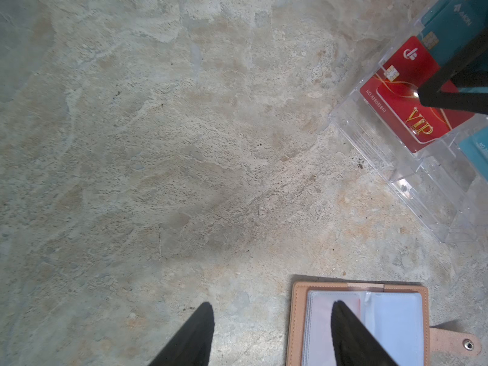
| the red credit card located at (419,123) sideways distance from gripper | Right: 14.9 centimetres. |
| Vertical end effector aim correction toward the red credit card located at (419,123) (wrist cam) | Up. |
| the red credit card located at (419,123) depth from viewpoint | 20.2 centimetres. |
